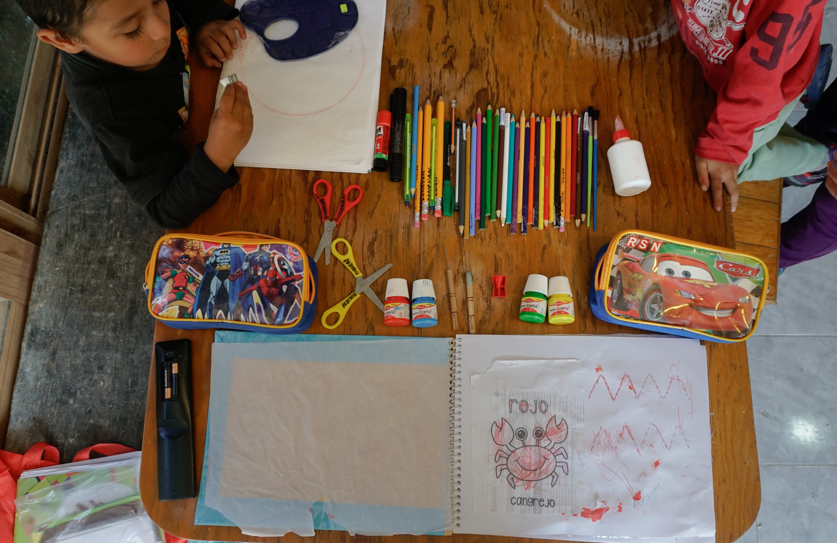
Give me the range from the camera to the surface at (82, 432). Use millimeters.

1111 millimetres.

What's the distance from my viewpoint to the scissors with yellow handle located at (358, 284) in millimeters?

792 millimetres.

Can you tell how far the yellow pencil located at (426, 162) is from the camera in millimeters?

824 millimetres.

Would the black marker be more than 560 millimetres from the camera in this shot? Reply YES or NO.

YES.

